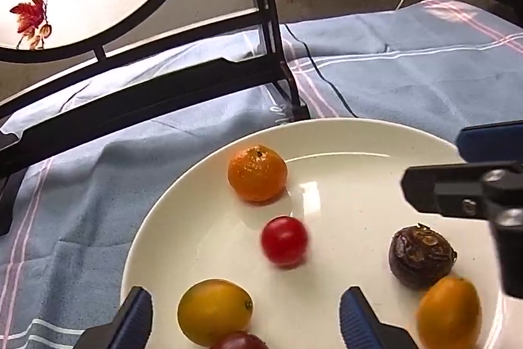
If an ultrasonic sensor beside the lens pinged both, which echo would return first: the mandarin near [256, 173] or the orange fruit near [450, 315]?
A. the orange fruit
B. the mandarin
A

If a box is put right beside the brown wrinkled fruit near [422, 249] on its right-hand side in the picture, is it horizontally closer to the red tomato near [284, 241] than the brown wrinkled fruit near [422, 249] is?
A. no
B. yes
A

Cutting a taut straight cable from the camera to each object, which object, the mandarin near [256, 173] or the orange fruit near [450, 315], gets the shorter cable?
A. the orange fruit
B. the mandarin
A

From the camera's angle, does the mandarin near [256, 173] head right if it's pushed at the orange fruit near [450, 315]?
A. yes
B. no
A

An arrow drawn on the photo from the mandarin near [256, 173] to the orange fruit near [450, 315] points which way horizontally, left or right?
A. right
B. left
A

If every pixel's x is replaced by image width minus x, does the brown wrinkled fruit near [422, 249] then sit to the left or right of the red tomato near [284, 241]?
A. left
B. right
A

